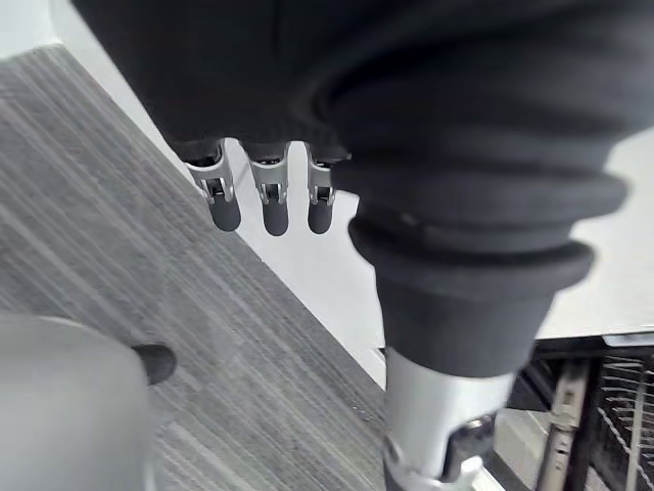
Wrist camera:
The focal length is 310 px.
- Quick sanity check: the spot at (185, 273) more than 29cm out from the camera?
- yep
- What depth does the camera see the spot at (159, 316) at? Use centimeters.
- 52.8cm
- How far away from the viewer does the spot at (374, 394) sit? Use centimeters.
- 71.1cm
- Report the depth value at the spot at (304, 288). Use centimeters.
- 67.1cm
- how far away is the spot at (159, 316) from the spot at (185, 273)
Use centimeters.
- 8.4cm
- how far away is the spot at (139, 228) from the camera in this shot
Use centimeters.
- 54.2cm
